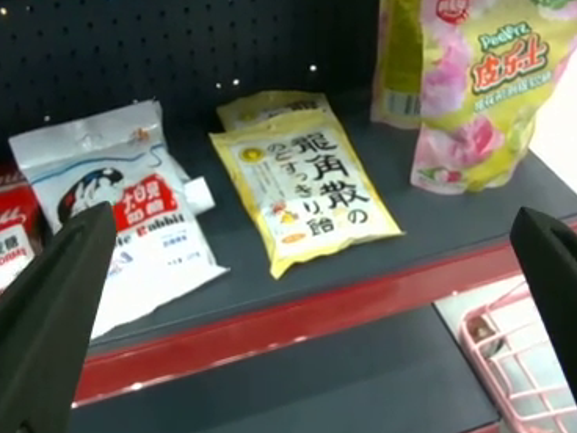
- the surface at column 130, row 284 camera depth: 42.3 centimeters
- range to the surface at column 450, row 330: 86.5 centimeters
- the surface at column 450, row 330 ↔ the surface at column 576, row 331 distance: 81.1 centimeters
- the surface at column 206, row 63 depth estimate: 58.3 centimeters
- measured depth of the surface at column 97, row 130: 50.2 centimeters
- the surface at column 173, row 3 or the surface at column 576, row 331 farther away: The surface at column 173, row 3
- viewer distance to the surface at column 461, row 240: 49.4 centimeters
